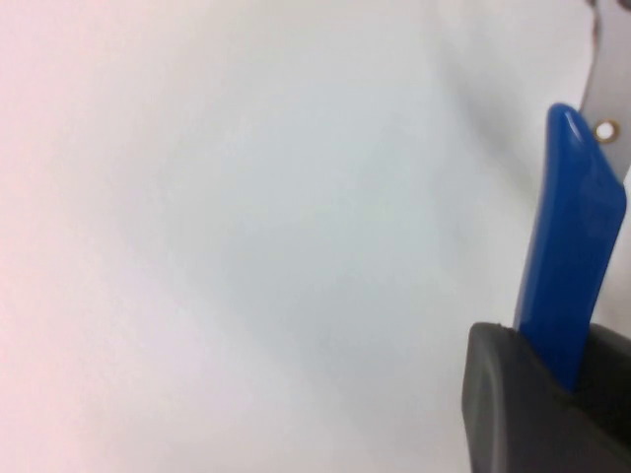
Q: which one closer to camera, the surface at (611, 421) or the surface at (582, 421)?
A: The nearer one is the surface at (582, 421).
Q: The surface at (523, 386) vs the surface at (498, 448): is the first one farther from the camera? Return a boolean.
A: True
Q: What depth would a depth sensor at the camera report for the surface at (512, 449) in cm? Roughly is fine.
A: Approximately 6 centimetres.
Q: distance camera the surface at (621, 383)
Report lengths in cm. Roughly is fine.
A: It's about 9 centimetres away.
